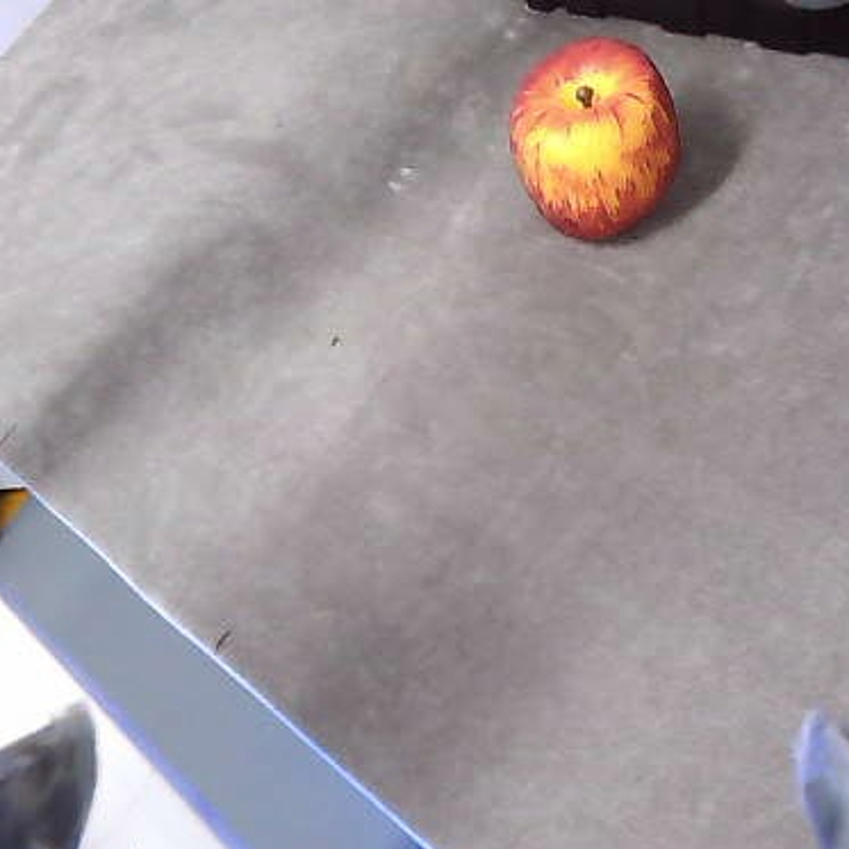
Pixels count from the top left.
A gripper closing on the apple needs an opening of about 67 mm.
